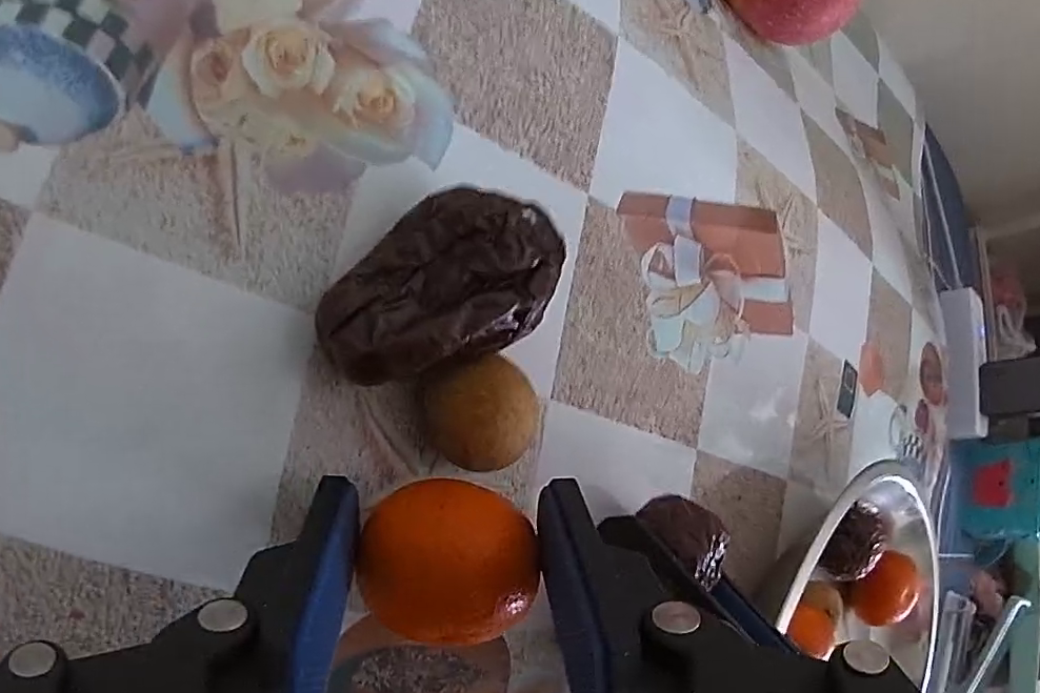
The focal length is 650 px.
Prompt: Which is narrower when measured in real life, the small brown fruit at pixel (479, 407) or the dark wrinkled date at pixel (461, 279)?
Response: the small brown fruit

Prompt: As the image shows it, is the dark wrinkled date left or right of the bowl at pixel (888, 487)?
Response: left

Prompt: To bring the small brown fruit at pixel (479, 407) to the bowl at pixel (888, 487), should the robot move it toward the left or the right side of the image?
Response: right

Prompt: Picture-wise, does getting the dark wrinkled date to the bowl at pixel (888, 487) require moving it down or up?
Response: down

Prompt: Answer up or down. In the frame, which way is the dark wrinkled date from the small brown fruit at pixel (479, 407)?
Response: up

Prompt: versus the bowl at pixel (888, 487), is the dark wrinkled date farther or closer in camera depth?
Response: closer

